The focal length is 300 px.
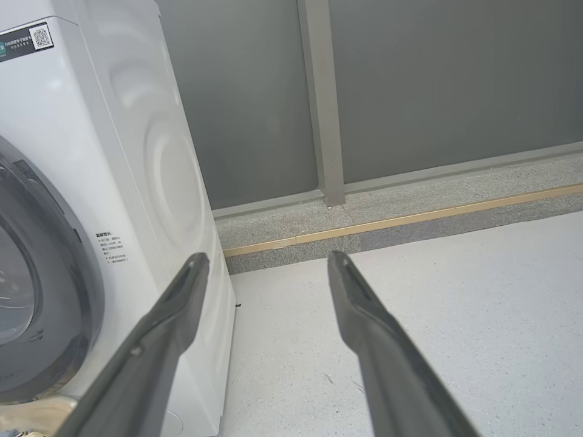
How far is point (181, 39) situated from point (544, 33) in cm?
162.9

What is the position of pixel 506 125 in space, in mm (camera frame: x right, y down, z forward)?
(1067, -459, 1578)

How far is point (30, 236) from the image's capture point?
13.91 inches

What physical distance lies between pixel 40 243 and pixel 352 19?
4.577 ft

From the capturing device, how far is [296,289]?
1.057 meters

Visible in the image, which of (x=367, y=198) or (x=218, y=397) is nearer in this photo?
(x=218, y=397)

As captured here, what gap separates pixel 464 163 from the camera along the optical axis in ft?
5.251

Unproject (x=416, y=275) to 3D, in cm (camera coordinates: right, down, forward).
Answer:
(42.8, 19.8, 105.3)

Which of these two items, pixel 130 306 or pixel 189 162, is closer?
pixel 130 306

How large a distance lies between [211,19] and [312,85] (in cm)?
47.9

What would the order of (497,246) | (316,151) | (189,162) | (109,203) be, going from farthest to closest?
1. (316,151)
2. (497,246)
3. (189,162)
4. (109,203)

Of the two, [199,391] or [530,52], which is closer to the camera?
[199,391]

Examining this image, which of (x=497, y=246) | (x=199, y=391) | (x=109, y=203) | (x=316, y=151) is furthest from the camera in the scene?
(x=316, y=151)

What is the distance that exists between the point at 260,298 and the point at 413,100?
114.3 centimetres

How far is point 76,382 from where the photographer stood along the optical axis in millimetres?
480

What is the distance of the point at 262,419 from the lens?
2.054ft

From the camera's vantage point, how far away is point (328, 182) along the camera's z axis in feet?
4.486

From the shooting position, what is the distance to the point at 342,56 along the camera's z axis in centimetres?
134.2

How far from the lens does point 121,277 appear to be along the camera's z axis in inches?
16.49

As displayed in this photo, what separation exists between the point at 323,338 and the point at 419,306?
1.033ft

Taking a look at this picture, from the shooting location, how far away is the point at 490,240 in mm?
1189

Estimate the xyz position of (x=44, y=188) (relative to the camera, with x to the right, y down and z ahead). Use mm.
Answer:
(-310, -39, 350)

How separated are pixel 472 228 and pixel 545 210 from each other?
0.311m
